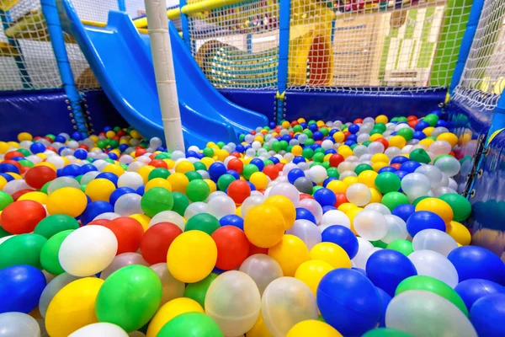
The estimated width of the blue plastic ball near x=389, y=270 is 7 cm.
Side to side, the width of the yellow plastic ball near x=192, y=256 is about 7 cm.
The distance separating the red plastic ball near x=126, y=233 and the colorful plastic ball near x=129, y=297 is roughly 15 cm.
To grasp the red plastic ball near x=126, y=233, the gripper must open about 6 cm.
